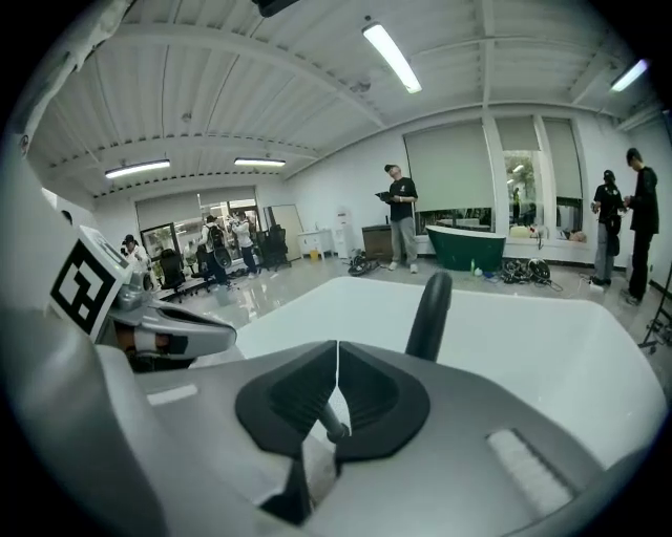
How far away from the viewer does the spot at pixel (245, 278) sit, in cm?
346.1 centimeters.
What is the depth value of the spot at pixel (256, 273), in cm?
365.6 centimeters.
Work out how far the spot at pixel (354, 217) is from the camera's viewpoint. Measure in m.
3.656 meters.
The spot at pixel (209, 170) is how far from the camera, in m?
2.991 meters.
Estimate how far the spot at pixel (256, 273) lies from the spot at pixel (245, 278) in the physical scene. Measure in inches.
12.2 inches.
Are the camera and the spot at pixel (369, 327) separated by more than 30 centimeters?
Yes.
